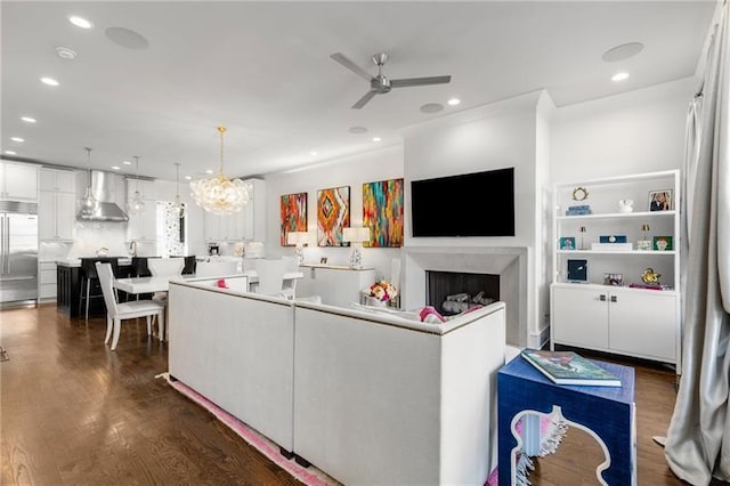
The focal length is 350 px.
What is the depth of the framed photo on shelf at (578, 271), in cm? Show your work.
Endpoints: (577, 259), (577, 281)
True span ~ 25.5 cm
Span in the image = 281 - 259 = 22 px
Depth = focal length * true span / span in the image = 350 * 25.5 / 22 = 405.7 cm
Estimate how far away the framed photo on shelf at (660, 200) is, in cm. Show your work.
Endpoints: (649, 200), (671, 200)
True span ~ 22.4 cm
Span in the image = 671 - 649 = 22 px
Depth = focal length * true span / span in the image = 350 * 22.4 / 22 = 356.4 cm
